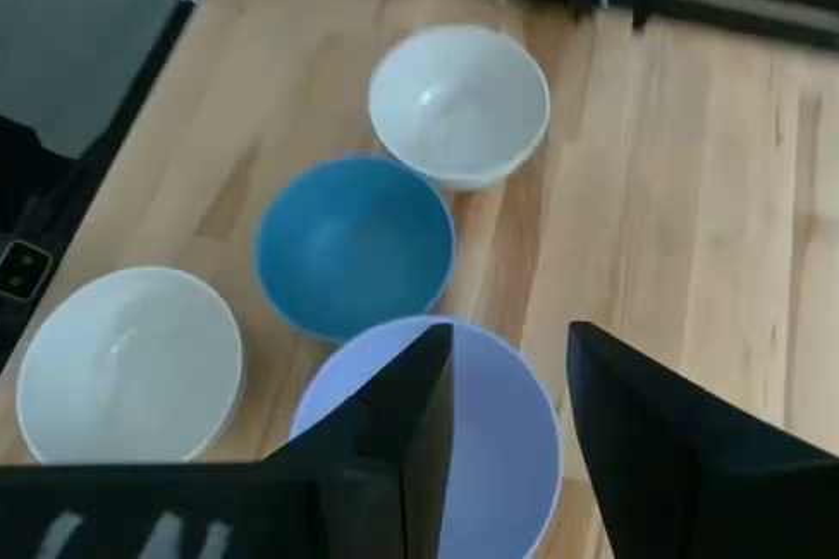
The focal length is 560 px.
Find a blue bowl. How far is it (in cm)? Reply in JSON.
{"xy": [356, 231], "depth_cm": 48.0}
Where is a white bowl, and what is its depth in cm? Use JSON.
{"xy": [131, 375], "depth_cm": 41.4}
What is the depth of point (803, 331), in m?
0.483
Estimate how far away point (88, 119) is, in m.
1.526
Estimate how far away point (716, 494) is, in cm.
5.6
